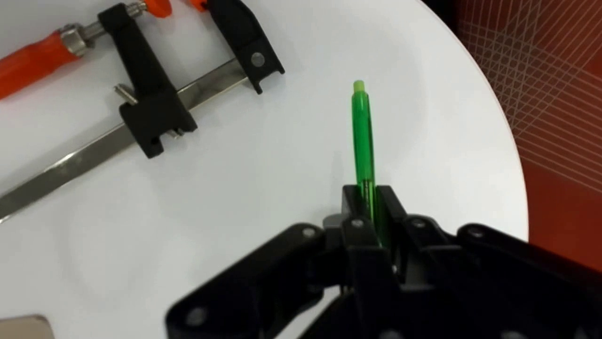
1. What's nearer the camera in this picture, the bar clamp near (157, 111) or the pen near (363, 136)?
the pen
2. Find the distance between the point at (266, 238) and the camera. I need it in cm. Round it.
about 30 centimetres
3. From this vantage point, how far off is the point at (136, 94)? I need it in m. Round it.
about 0.24 metres
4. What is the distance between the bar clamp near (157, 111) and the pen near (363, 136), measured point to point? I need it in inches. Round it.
about 6 inches
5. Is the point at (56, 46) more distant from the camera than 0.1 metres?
yes
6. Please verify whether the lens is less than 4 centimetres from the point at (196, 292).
no
